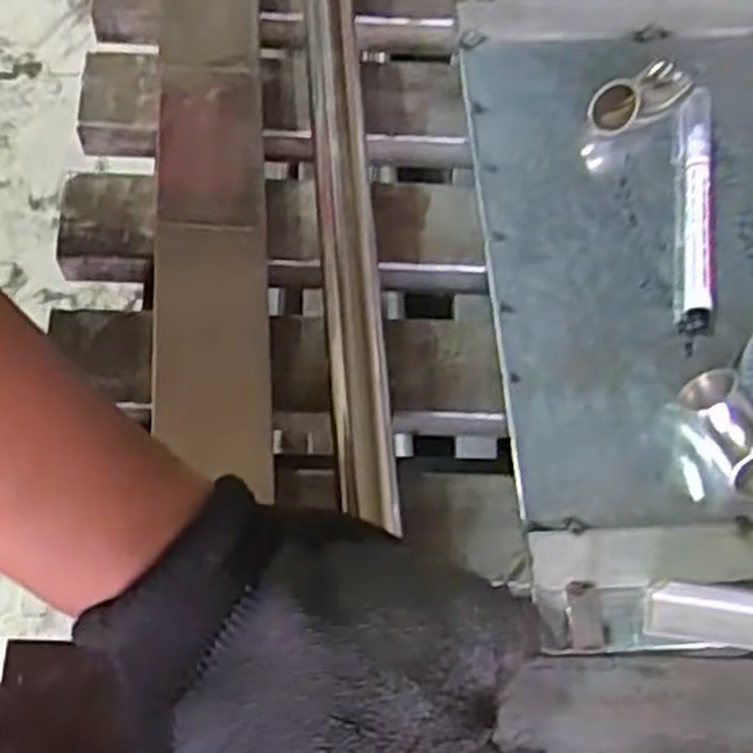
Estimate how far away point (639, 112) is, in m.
0.415
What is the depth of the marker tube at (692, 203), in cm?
42.0
